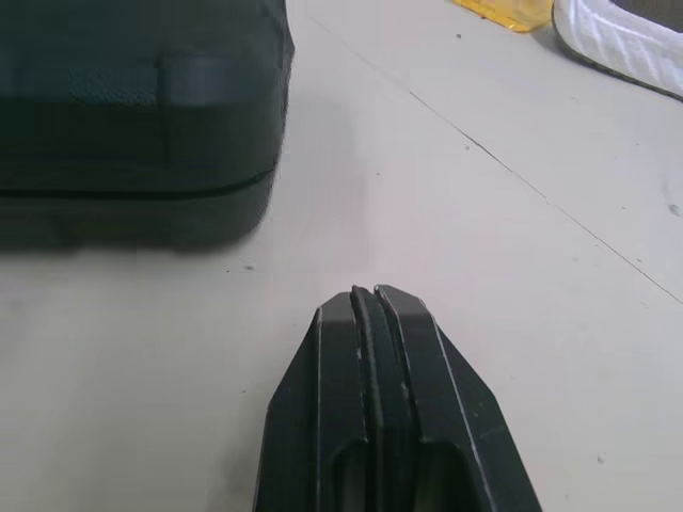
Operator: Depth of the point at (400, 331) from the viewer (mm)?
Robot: 69mm.
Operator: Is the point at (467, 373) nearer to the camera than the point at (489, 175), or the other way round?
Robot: The point at (467, 373).
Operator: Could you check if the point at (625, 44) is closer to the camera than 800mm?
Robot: Yes.
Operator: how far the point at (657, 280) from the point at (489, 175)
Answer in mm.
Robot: 103mm.
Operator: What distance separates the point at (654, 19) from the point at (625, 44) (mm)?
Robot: 25mm.
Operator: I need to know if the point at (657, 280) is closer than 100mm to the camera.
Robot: No.
